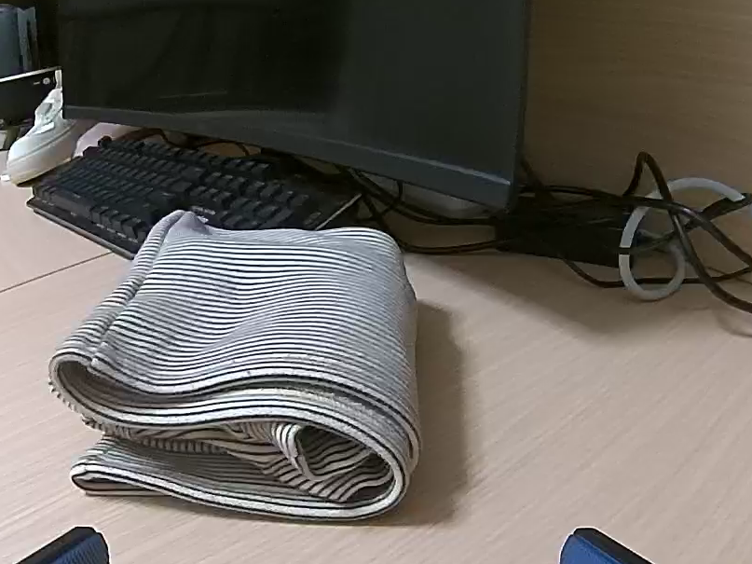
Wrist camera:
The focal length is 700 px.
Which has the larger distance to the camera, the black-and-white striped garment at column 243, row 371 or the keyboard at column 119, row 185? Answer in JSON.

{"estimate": "keyboard"}

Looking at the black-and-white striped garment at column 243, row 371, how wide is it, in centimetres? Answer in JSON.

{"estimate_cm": 14.8}

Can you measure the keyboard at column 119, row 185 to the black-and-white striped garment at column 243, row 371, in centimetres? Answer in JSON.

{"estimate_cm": 43.5}

